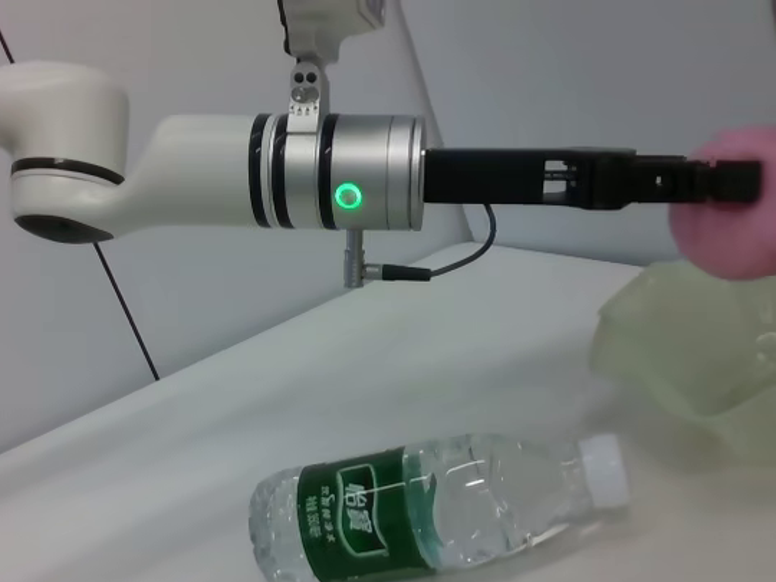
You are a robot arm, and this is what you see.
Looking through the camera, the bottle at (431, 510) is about 395 mm away.
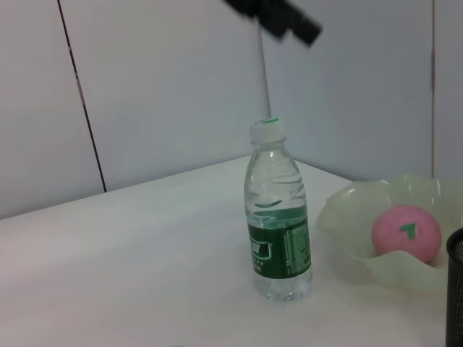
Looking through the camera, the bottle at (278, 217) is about 403 mm away.
